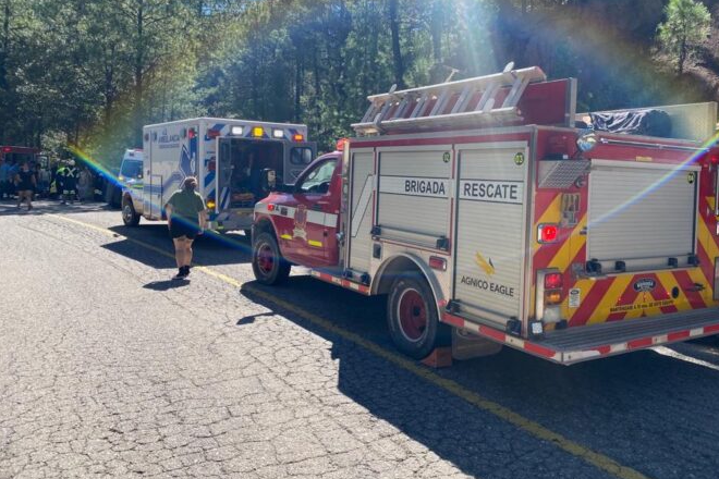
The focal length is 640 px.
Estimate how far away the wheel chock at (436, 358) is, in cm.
580.1
